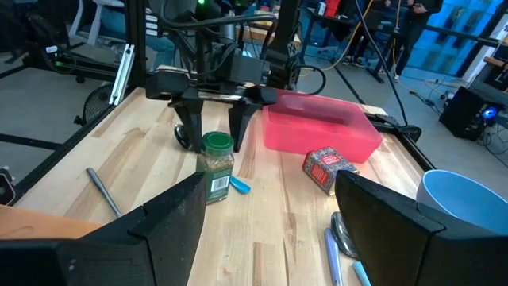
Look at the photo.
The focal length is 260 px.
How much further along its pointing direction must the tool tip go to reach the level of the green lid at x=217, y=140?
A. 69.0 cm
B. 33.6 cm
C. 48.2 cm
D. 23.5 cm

D.

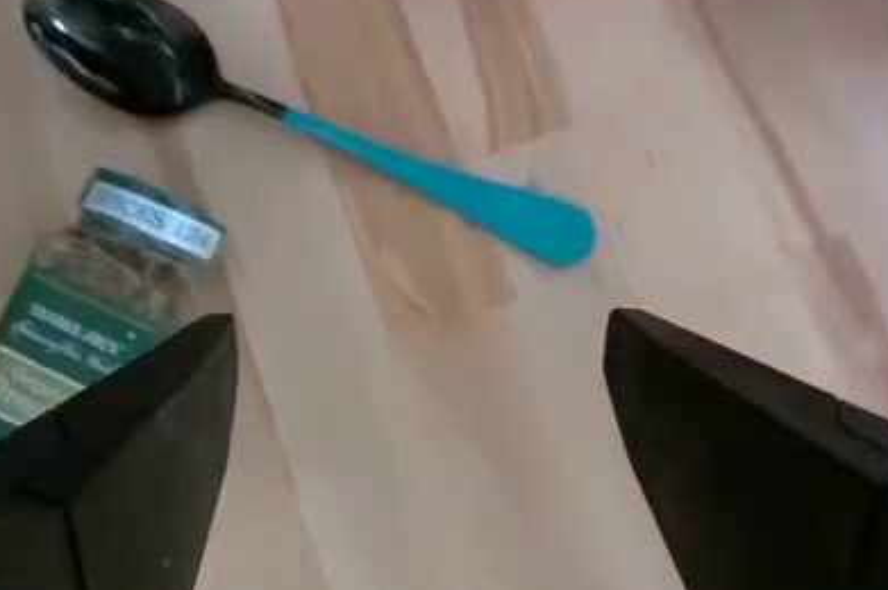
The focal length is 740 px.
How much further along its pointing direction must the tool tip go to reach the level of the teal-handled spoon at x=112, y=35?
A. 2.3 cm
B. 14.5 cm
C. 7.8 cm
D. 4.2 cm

B.

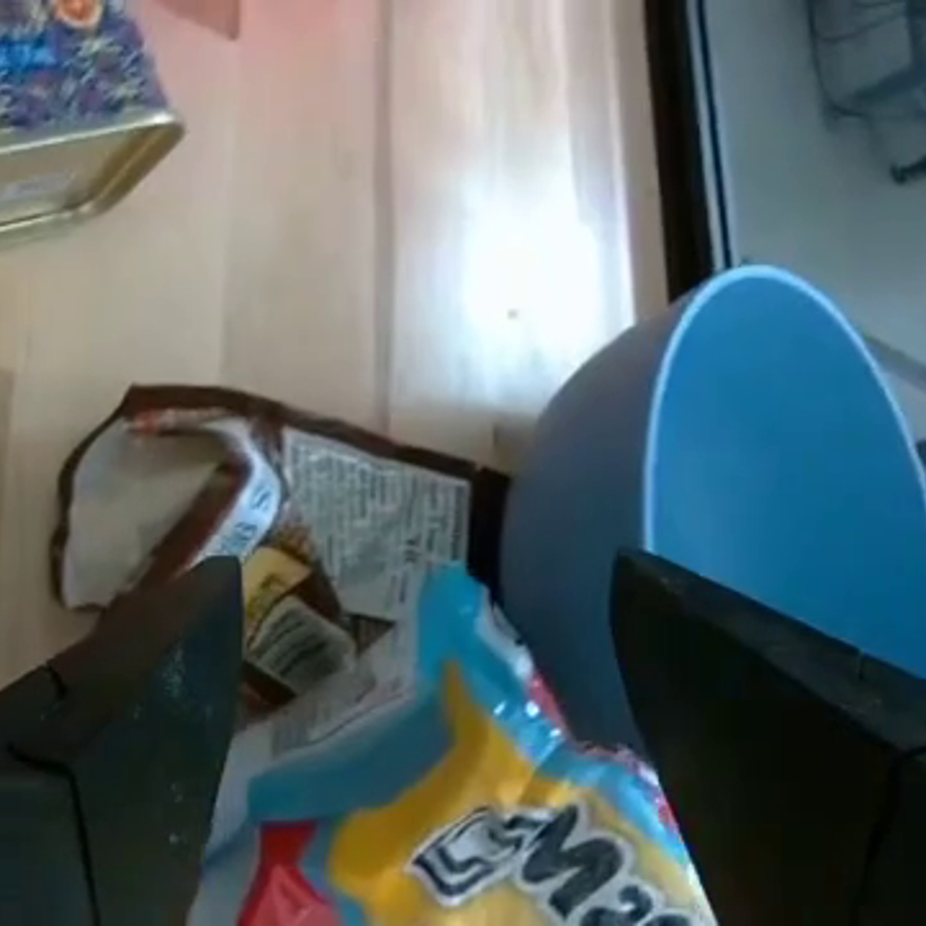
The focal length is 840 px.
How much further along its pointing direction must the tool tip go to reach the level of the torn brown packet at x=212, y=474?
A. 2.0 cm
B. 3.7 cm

B.

